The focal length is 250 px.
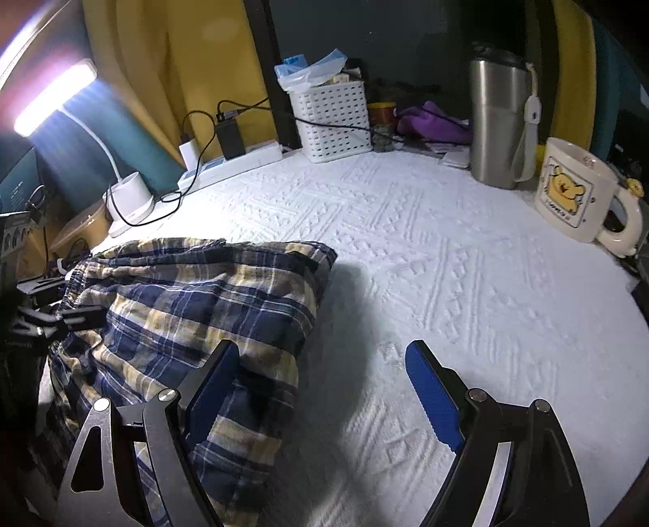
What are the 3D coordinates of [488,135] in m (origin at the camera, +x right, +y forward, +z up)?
(0.179, 0.193, 0.154)

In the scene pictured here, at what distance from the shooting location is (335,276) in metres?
0.183

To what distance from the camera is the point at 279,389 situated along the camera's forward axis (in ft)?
0.360

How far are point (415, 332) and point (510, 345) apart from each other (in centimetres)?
6.5

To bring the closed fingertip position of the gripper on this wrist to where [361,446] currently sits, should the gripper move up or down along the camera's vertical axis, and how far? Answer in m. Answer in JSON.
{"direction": "down", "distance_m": 0.048}

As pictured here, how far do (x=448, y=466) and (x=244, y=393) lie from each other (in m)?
0.108

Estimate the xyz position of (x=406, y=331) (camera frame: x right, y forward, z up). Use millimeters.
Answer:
(50, 142, -32)

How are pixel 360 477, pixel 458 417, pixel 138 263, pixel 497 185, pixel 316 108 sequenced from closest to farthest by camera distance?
pixel 458 417
pixel 360 477
pixel 138 263
pixel 497 185
pixel 316 108

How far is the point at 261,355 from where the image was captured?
0.116 metres

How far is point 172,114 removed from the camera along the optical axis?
314 mm

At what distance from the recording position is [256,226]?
0.250m

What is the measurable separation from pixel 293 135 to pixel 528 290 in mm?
412

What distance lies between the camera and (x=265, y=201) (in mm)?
285

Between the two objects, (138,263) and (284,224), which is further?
(284,224)

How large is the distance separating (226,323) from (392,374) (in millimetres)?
94

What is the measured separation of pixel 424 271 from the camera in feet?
0.559

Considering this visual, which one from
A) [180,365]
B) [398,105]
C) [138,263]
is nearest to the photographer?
[180,365]

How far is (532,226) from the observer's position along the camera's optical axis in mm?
179

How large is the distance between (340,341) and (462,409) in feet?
0.299

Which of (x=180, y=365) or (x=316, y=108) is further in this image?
(x=316, y=108)

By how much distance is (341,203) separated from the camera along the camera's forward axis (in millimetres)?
249

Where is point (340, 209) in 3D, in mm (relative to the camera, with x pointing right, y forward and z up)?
(17, 241, 67)

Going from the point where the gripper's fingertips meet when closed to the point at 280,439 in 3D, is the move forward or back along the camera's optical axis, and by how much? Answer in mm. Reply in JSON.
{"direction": "back", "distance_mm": 28}

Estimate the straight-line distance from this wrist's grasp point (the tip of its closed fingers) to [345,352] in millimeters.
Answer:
18

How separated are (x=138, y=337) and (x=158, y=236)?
221 millimetres

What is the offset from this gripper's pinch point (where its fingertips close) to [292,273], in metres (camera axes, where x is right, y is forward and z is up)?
(-0.019, 0.014, 0.039)

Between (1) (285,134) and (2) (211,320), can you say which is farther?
(1) (285,134)
